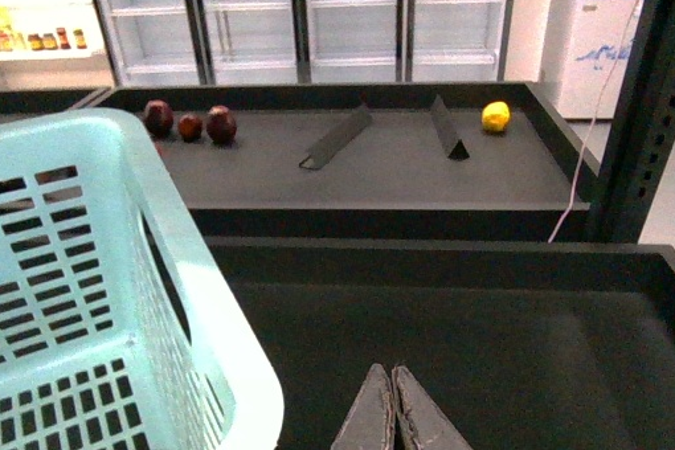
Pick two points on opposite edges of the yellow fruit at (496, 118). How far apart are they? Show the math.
Physical size ≈ 8.0 cm
Opposite edges: (496, 101), (496, 134)
Apparent size = 134 - 101 = 33 px
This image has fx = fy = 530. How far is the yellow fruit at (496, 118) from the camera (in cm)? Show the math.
Distance from the camera = focal length * physical size / apparent size = 530 * 8.0 / 33 = 128.5 cm
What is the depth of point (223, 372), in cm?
20.4
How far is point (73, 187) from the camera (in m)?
0.370
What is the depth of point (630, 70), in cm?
69.1
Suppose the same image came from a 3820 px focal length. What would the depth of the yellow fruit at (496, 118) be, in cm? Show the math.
Distance from the camera = focal length * physical size / apparent size = 3820 * 8.0 / 33 = 926.1 cm
